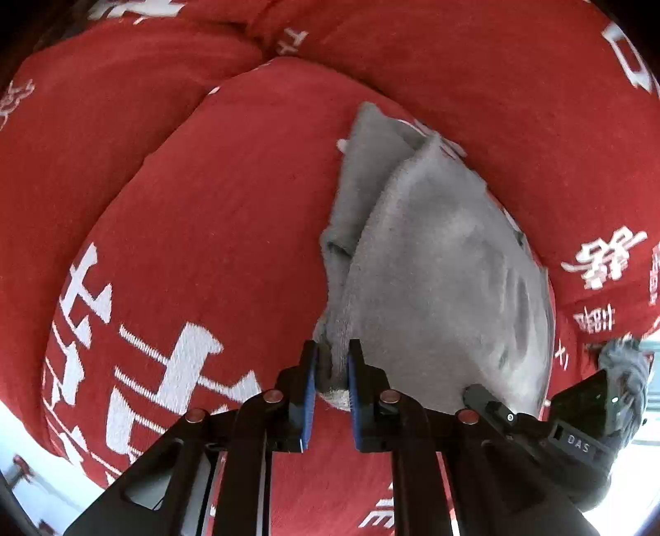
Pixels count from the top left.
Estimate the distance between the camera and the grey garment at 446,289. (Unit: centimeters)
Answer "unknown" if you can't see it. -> Estimated at 20.2 centimeters.
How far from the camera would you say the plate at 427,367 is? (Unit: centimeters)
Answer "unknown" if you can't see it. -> unknown
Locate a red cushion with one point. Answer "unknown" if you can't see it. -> 198,215
